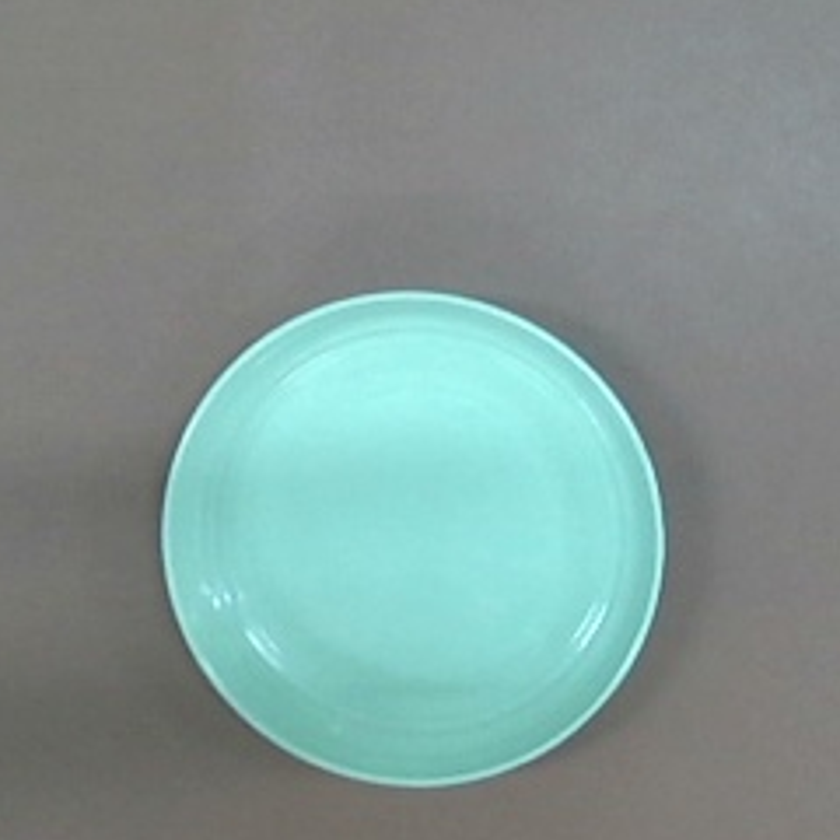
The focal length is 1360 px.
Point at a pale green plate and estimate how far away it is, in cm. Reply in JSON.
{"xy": [414, 530], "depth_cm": 55.6}
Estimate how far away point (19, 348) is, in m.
0.552
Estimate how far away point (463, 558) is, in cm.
55.8
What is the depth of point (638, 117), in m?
0.526
